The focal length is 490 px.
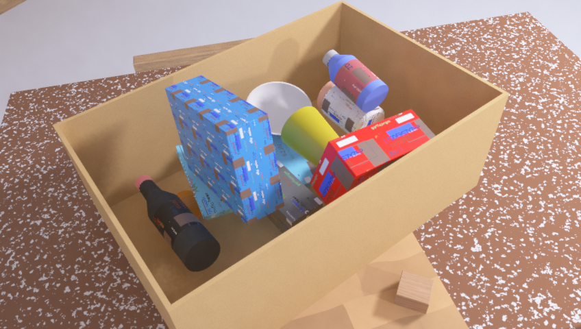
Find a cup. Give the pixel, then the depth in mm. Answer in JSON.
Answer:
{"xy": [307, 133], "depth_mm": 759}

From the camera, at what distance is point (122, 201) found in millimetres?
934

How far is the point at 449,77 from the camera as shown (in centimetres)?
84.7

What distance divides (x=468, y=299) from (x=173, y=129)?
58.9cm

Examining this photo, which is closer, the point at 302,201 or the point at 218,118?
the point at 218,118

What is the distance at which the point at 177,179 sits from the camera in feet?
3.168

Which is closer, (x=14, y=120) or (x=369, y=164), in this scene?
(x=369, y=164)

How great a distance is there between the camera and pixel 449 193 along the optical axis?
862mm

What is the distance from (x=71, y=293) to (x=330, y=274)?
1.411 feet

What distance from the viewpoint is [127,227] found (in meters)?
0.890

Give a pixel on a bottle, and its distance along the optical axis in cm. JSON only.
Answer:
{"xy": [179, 226], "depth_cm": 74.7}

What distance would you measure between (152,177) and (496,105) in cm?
63.2

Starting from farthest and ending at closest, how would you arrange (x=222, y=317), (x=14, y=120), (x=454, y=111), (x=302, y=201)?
(x=14, y=120)
(x=454, y=111)
(x=302, y=201)
(x=222, y=317)

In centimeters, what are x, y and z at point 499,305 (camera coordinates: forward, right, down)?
(75.7, 32.6, 21.9)

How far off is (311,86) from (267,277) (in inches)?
22.07

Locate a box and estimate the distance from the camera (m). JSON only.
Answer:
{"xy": [366, 153], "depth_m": 0.681}

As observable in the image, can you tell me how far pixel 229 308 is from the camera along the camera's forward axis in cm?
61.2

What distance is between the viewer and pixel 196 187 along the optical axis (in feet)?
2.729

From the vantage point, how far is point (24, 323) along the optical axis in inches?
30.36

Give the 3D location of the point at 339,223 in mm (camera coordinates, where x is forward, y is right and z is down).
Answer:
(665, 67, 81)
